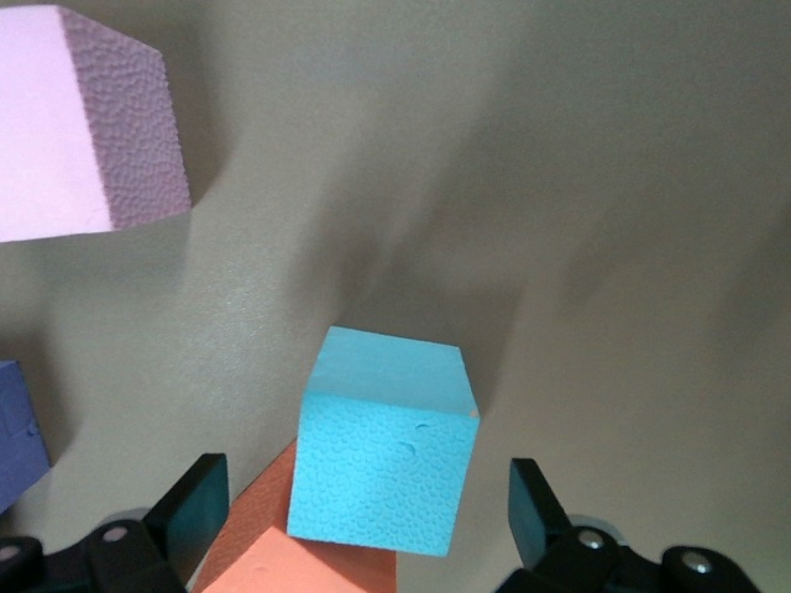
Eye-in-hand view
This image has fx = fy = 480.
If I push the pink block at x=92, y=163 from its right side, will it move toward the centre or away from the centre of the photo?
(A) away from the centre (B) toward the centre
A
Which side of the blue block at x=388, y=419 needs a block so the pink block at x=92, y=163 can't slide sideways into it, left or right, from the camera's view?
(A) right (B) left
B
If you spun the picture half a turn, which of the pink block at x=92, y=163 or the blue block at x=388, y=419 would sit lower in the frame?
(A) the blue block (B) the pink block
B
